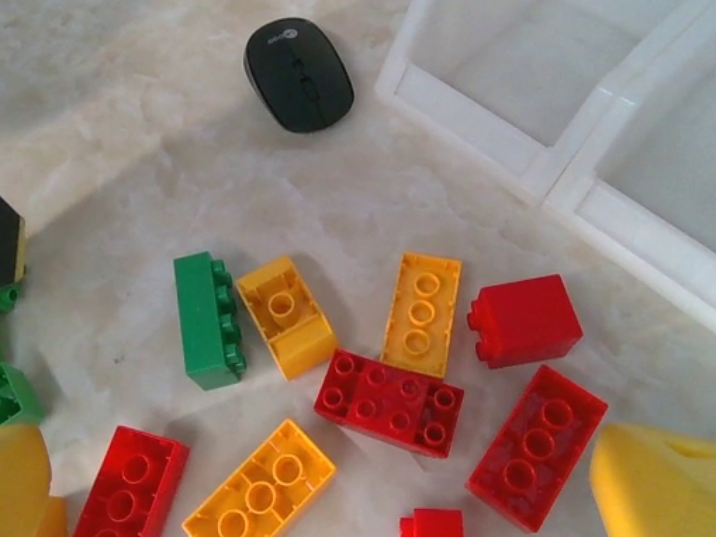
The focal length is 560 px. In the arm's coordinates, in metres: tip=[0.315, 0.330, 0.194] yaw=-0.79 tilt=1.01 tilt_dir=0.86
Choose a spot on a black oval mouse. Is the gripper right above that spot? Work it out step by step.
Black oval mouse: pixel (298, 73)
Going straight down, the gripper lands at: (369, 531)
Gap right in the image ≈ -0.031 m
Gap up in the image ≈ 0.257 m
Image right, in the arm's axes = (cos(yaw), sin(yaw)) = (cos(-0.79), sin(-0.79)) = (0.704, -0.710)
Image up, in the arm's axes = (-sin(yaw), cos(yaw)) = (0.710, 0.704)
Move = gap right × image right + gap up × image up = -0.031 × (0.704, -0.710) + 0.257 × (0.710, 0.704) = (0.161, 0.203) m
Target = tip + move = (0.315, 0.330) + (0.161, 0.203) = (0.476, 0.533) m
Distance to move = √(0.161² + 0.203²) = 0.259 m
Lined up (within 0.02 m)? 0.259 ≥ 0.02, so no
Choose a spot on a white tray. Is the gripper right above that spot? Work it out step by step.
White tray: pixel (529, 167)
Going straight down, the gripper lands at: (369, 531)
Gap right in the image ≈ 0.091 m
Gap up in the image ≈ 0.162 m
Image right, in the arm's axes = (cos(yaw), sin(yaw)) = (cos(-0.79), sin(-0.79)) = (0.704, -0.710)
Image up, in the arm's axes = (-sin(yaw), cos(yaw)) = (0.710, 0.704)
Move = gap right × image right + gap up × image up = 0.091 × (0.704, -0.710) + 0.162 × (0.710, 0.704) = (0.179, 0.049) m
Target = tip + move = (0.315, 0.330) + (0.179, 0.049) = (0.494, 0.379) m
Distance to move = √(0.179² + 0.049²) = 0.186 m
Lined up (within 0.02 m)? 0.186 ≥ 0.02, so no
